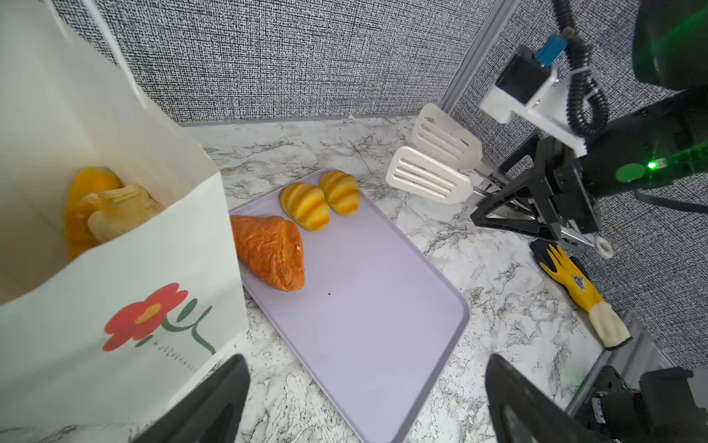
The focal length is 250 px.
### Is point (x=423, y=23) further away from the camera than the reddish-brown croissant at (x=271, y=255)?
Yes.

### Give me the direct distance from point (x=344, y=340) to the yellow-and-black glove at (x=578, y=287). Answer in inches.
Roughly 20.5 inches.

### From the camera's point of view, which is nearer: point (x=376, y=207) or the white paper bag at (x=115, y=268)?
The white paper bag at (x=115, y=268).

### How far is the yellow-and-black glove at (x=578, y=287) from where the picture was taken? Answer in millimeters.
Roughly 532 millimeters.

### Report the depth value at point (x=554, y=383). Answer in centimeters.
Roughly 42.4 centimeters.

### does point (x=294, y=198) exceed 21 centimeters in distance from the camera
Yes.

